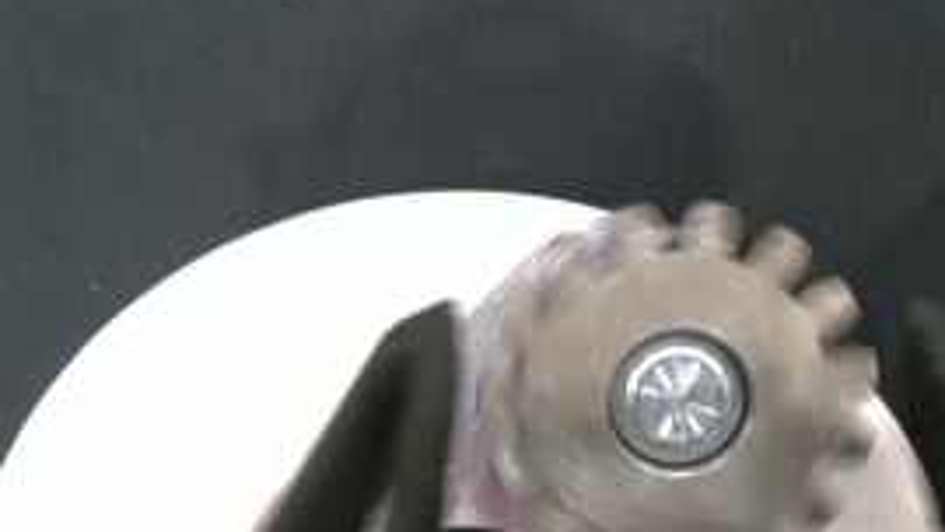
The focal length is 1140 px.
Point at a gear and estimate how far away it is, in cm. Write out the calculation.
Location: (673, 386)
Endpoints: (481, 395), (866, 395)
Apparent size = 866 − 481 = 385 px
True size ≈ 4.0 cm
Depth = focal length × true size / apparent size = 1140 × 4.0 / 385 = 11.8 cm
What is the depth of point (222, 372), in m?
0.14
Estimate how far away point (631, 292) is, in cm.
11.3
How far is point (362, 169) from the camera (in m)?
0.15
